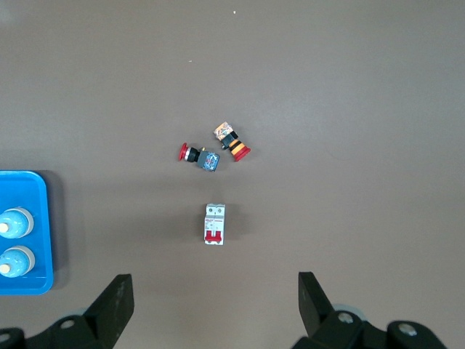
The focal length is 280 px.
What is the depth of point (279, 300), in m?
0.618
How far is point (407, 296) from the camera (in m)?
0.613
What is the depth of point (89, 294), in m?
0.619
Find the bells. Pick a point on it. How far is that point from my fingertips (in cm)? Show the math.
Where the fingertips would meet: pixel (215, 278), depth ≈ 16.4 cm
Bells: pixel (14, 223), depth ≈ 55.5 cm
Forward = object depth - fingertip depth = 55.5 - 16.4 = 39.1 cm
Right of the fingertips ≈ -42.6 cm
Down from the fingertips ≈ 3.6 cm
Distance = √(forward² + right² + down²) = √(39.1² + (-42.6)² + 3.6²) = 57.9 cm
